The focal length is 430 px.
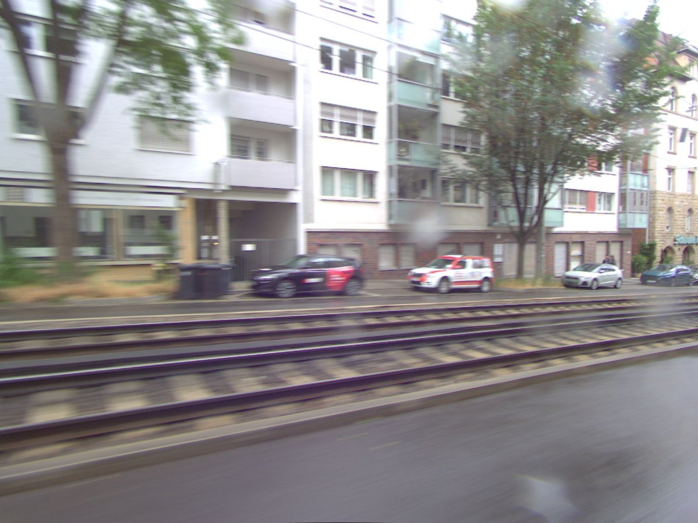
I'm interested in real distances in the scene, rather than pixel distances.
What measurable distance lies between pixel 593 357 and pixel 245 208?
20.7 meters

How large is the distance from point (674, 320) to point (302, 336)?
10151 millimetres

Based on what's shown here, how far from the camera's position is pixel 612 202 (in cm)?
3355

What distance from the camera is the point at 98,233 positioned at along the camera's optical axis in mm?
24199

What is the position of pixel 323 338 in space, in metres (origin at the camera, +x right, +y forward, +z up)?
(-0.43, 7.10, -1.23)

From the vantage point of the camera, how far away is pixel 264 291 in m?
14.9

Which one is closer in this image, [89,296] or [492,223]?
[89,296]

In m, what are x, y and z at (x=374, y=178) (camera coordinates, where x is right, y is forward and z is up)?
(1.26, 21.97, 4.05)

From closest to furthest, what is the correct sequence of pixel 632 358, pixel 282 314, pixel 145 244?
pixel 632 358 → pixel 282 314 → pixel 145 244

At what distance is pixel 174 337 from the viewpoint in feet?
21.8

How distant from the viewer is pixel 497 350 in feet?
23.7

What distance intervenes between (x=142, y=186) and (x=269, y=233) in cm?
702

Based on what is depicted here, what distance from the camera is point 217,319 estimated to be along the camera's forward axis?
856cm

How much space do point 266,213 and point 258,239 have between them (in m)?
1.67

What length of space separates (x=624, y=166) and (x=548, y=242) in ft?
32.5

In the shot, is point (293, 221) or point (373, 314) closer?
point (373, 314)

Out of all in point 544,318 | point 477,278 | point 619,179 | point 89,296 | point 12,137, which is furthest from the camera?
point 619,179

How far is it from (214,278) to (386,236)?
1097cm

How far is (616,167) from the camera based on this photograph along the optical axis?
33.5 m

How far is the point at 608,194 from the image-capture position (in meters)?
33.7

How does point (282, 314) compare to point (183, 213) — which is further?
point (183, 213)

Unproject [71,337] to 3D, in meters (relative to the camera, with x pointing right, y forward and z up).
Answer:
(-4.60, 7.04, -1.20)

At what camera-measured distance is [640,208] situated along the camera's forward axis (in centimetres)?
3686
